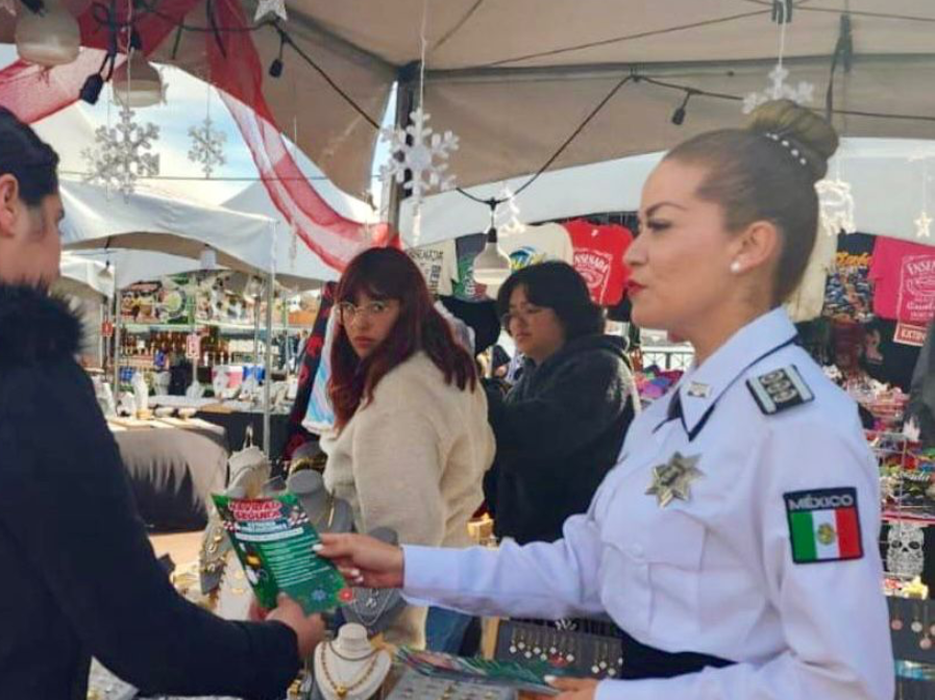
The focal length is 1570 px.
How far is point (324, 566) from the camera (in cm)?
193.2
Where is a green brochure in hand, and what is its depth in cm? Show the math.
Pixel: (280, 552)
Opposite edges: (222, 495), (333, 608)
Span in pixels = sqrt((333 - 222)**2 + (608 - 495)**2) = 158 px
Real span ~ 19.1 cm
Distance = focal length * real span / span in pixels = 1570 * 19.1 / 158 = 189.8 cm
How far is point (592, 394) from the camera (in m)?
3.345
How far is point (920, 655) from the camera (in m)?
2.365
